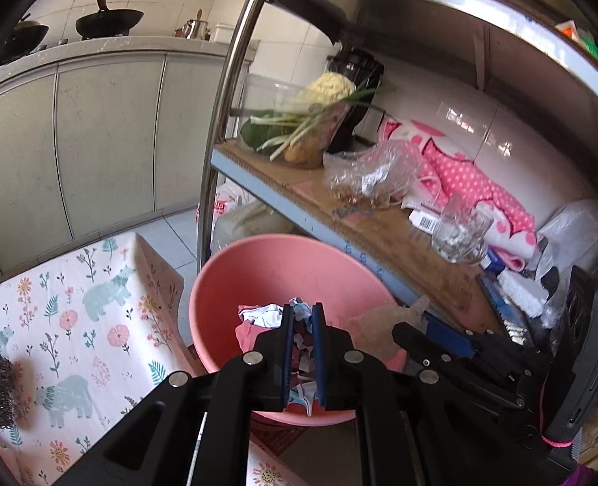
range to the point at x=194, y=81 (cm) = 69.5
range to the point at x=163, y=279 (cm) = 29.0
range to the point at x=346, y=280 (cm) = 31.6
range to the point at x=504, y=330 (cm) = 22.9
